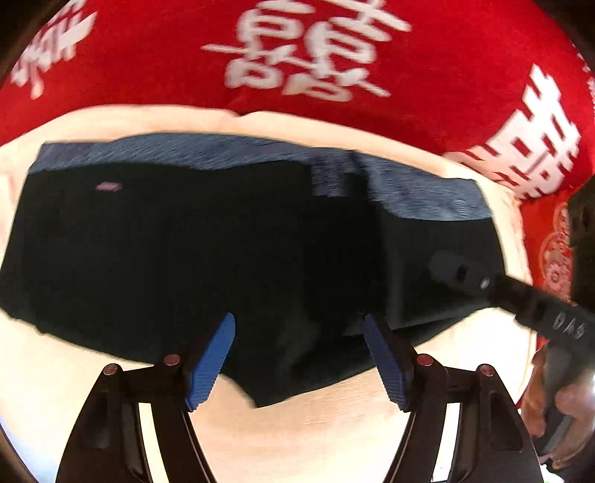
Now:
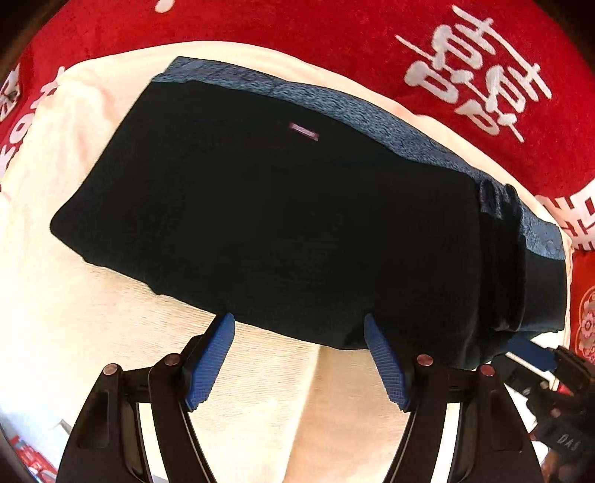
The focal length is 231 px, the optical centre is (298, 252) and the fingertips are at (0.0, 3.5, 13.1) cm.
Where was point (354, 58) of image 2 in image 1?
[176, 84]
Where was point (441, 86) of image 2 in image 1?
[262, 74]
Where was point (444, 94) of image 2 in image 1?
[267, 82]
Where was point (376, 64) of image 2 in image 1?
[196, 81]
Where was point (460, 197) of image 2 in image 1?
[283, 186]
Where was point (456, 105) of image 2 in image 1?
[283, 87]
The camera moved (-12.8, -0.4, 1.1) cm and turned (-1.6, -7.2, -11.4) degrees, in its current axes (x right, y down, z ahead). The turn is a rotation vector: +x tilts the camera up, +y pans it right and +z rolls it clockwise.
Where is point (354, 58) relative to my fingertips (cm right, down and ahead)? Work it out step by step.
Match in image 1: (176, 84)
Lens distortion: too large to triangulate
Depth by eye ≈ 16.5 cm
Right of the camera ≈ 5.7 cm
Down from the camera ≈ -19.6 cm
Offset = (right, down, depth) - fingertips = (5.7, -19.6, 16.5) - (0.0, 3.5, 13.1) = (5.7, -23.1, 3.4) cm
Would the fingertips close on that exact spot? no
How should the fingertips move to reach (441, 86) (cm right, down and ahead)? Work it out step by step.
Match in image 1: (262, 74)
Lens distortion: too large to triangulate
Depth by eye ≈ 15.6 cm
Right of the camera ≈ 14.8 cm
Down from the camera ≈ -17.2 cm
Offset = (right, down, depth) - fingertips = (14.8, -17.2, 15.6) - (0.0, 3.5, 13.1) = (14.8, -20.7, 2.5) cm
Would the fingertips close on that exact spot? no
